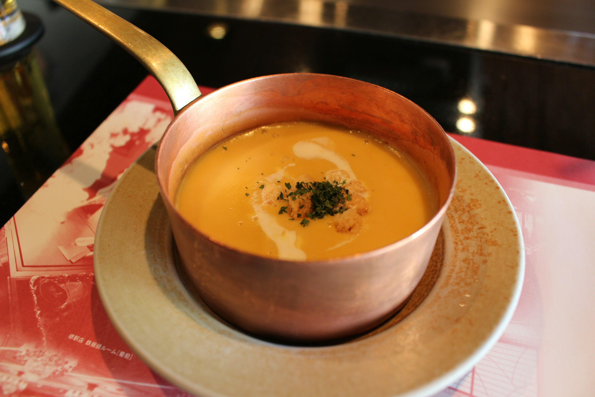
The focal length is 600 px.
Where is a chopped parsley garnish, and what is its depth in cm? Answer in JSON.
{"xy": [318, 199], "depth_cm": 26.9}
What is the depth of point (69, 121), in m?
0.381
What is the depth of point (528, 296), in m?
0.266
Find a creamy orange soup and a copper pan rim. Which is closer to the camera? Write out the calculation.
Creamy orange soup: pixel (290, 213), depth ~ 27.1 cm
Copper pan rim: pixel (319, 261), depth ~ 19.5 cm
Depths: 19.5 < 27.1
Closer: copper pan rim
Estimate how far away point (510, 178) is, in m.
0.323
